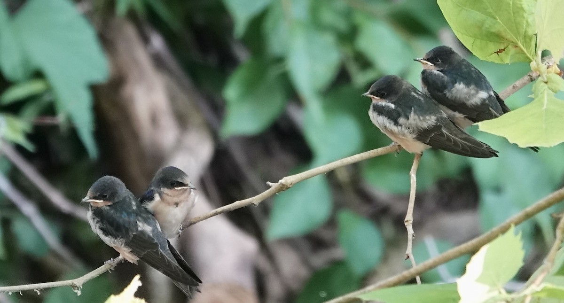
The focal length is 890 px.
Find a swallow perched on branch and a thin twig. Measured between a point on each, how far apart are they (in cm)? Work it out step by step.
Swallow perched on branch: pixel (418, 120), depth ~ 84.2 cm
Thin twig: pixel (295, 180), depth ~ 79.5 cm
Offset in the image plane ~ 12.8 cm
Depth offset = 84.2 - 79.5 = 4.7 cm
Total distance = sqrt(offset in the image plane**2 + depth offset**2) = sqrt(12.8**2 + 4.7**2) = 13.6 cm
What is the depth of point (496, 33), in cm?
66.5
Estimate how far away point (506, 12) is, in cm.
65.6
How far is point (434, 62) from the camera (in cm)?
86.7
